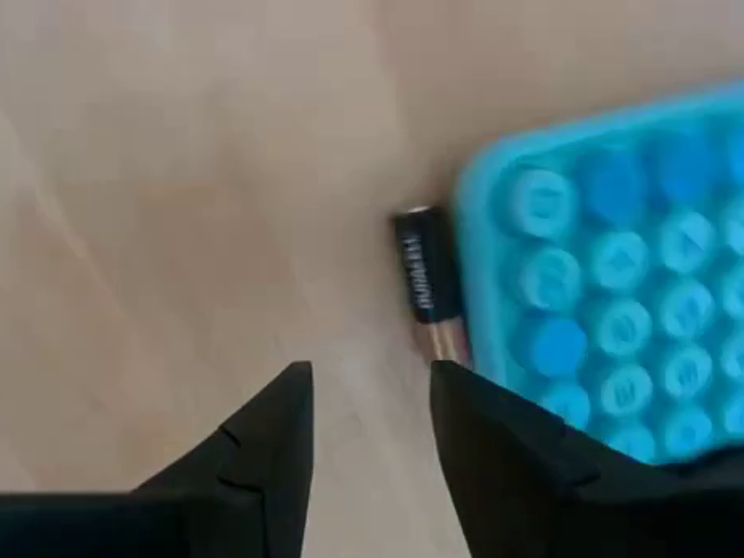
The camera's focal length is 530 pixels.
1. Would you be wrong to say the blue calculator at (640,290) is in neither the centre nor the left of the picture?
no
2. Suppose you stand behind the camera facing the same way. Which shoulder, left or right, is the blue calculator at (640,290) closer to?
right
